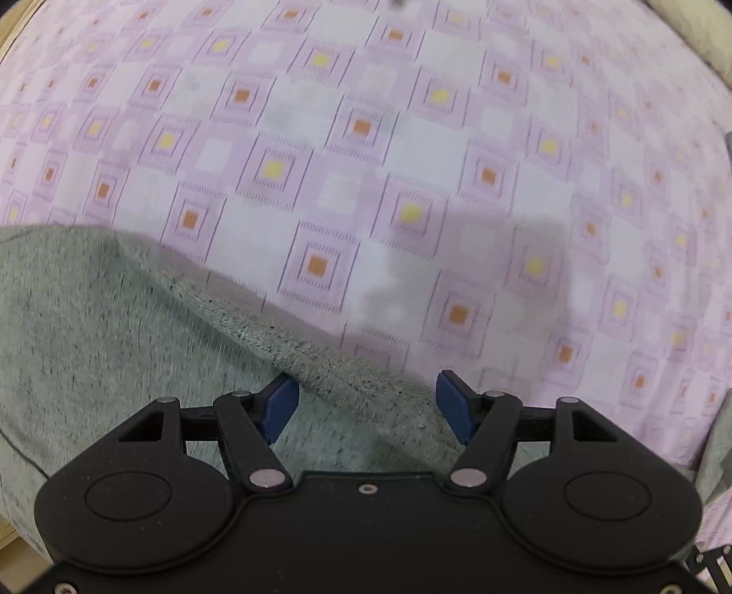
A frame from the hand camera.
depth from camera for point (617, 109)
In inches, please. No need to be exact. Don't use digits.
Eight inches.
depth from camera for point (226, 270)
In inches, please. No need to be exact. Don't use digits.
Seven inches.
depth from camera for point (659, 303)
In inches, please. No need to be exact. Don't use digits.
Eight inches.
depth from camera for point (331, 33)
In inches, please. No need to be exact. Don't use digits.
Seven inches.
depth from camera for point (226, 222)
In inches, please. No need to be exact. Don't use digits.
Seven inches.
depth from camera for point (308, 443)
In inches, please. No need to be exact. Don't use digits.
Seven inches.
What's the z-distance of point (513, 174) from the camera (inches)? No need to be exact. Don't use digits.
Eight inches.
